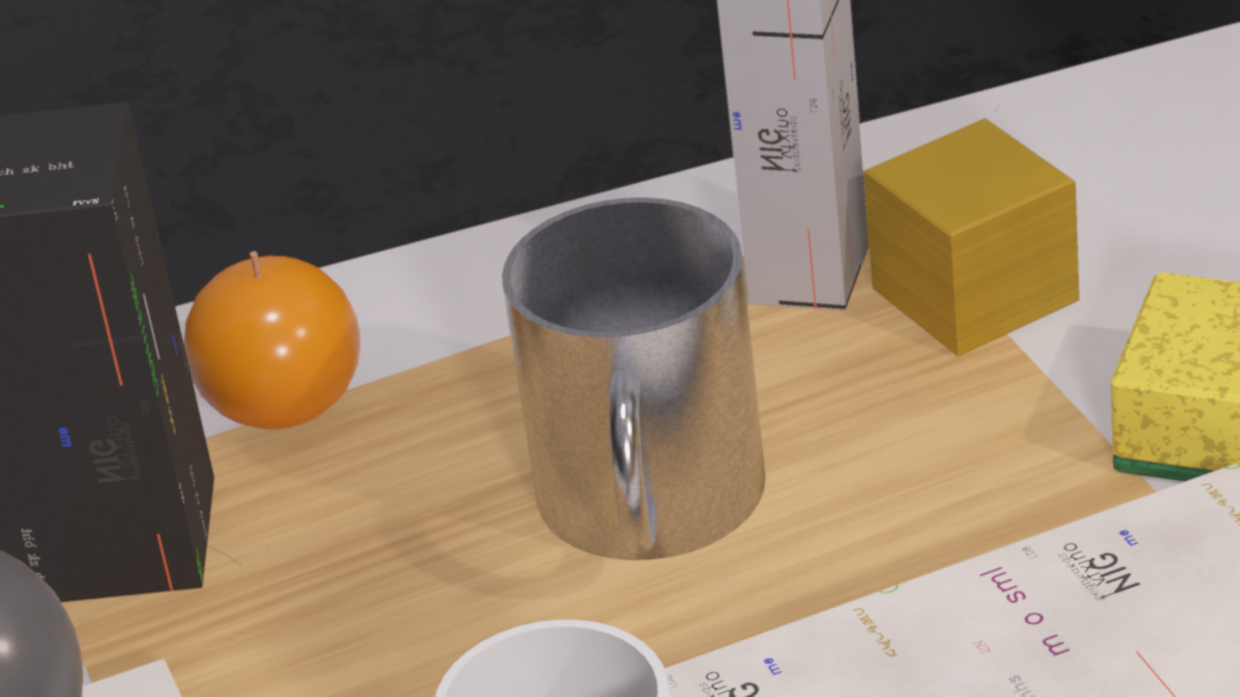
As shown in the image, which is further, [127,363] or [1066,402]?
[1066,402]

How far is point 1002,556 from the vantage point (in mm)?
1106

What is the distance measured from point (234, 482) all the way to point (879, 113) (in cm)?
137.6

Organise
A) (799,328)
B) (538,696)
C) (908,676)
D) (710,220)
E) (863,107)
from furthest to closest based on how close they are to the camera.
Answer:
(863,107) > (799,328) > (710,220) > (908,676) > (538,696)

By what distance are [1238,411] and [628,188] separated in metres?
0.309

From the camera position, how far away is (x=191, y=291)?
243.9cm

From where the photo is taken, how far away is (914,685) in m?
1.060

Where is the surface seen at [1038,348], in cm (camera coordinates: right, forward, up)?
(15.4, 123.1, 0.0)

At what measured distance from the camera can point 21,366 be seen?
3.643 ft

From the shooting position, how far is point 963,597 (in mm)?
1091

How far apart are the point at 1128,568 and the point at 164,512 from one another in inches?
12.88

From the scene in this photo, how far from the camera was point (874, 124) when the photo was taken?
4.476ft

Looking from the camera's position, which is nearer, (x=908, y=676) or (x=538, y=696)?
(x=538, y=696)

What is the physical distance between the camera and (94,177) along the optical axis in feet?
3.565

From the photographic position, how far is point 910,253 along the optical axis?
123.0 centimetres

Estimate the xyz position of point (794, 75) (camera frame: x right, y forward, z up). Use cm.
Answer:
(6.3, 120.2, 9.8)

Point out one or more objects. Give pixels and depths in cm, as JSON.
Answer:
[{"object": "mug", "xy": [642, 399], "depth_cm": 111.5}]

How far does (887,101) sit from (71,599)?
145.6cm
